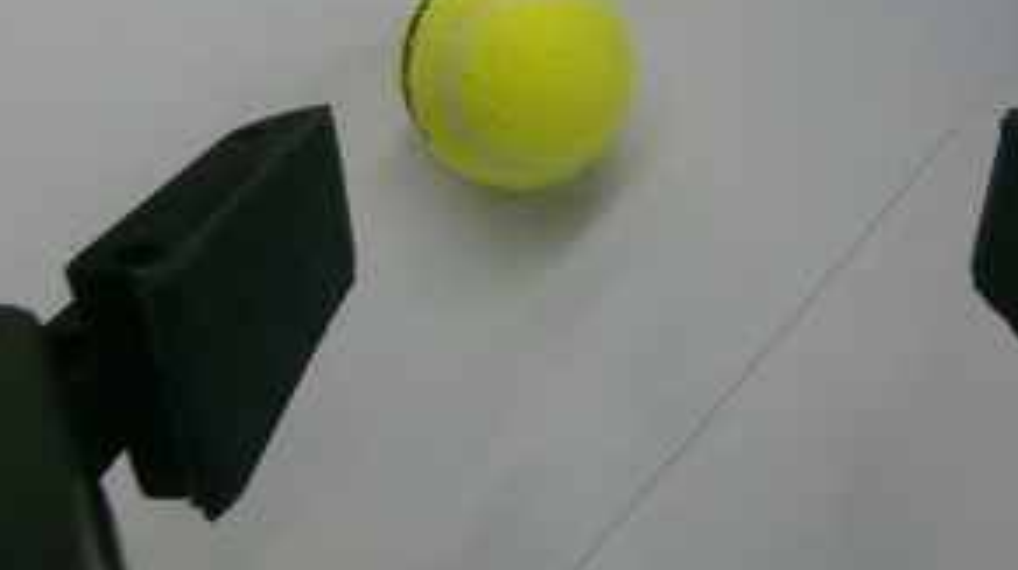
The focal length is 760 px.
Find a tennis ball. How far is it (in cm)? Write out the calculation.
Position in the image: (515, 50)
Edges: (400, 68), (631, 68)
Apparent span = 631 - 400 = 231 px
True span ~ 6.1 cm
Distance from the camera = focal length * true span / apparent span = 760 * 6.1 / 231 = 20.1 cm
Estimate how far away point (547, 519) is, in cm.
19.1
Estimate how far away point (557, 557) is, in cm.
18.6
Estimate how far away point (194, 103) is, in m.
0.233
